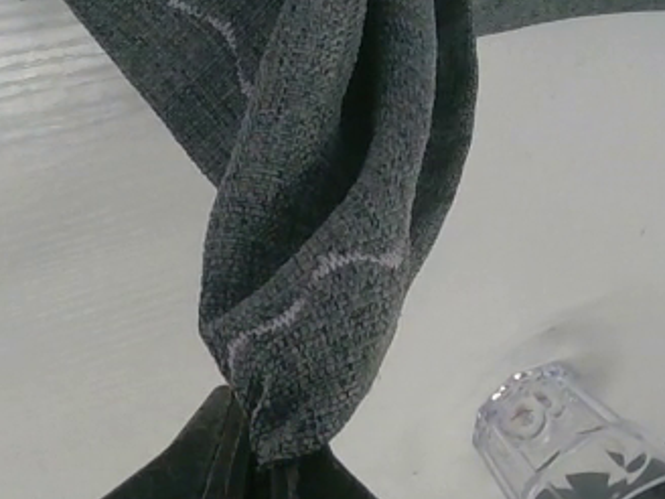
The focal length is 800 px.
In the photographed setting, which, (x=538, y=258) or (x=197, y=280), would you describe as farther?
(x=538, y=258)

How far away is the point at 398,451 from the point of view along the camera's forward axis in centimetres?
40.3

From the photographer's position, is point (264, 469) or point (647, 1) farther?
point (647, 1)

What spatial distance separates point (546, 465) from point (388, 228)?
0.302 meters

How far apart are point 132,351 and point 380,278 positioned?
210mm

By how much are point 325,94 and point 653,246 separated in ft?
1.067

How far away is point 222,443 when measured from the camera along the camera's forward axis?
107 millimetres

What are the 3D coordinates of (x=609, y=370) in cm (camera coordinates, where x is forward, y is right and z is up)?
(44.5, 15.4, -6.8)

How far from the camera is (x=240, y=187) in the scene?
0.115 m

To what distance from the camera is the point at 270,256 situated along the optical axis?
0.377 feet

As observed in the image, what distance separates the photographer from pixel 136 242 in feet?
0.895

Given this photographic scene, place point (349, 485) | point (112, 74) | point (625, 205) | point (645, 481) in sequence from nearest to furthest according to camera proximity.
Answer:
point (349, 485), point (112, 74), point (645, 481), point (625, 205)

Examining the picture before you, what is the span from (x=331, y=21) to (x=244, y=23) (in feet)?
0.122

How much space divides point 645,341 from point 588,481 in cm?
11.7

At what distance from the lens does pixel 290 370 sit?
104 millimetres

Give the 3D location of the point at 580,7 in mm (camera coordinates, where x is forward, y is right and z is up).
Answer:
(296, 89, 86)

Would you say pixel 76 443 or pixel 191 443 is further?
pixel 76 443

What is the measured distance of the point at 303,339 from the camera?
10.4 cm

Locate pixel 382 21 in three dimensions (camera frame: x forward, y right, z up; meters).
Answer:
(0.139, 0.008, 0.039)

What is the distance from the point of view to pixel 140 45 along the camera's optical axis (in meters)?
0.162

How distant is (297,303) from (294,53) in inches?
1.53

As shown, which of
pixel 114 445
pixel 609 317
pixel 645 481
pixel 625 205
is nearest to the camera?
pixel 114 445

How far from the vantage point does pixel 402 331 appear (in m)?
0.355
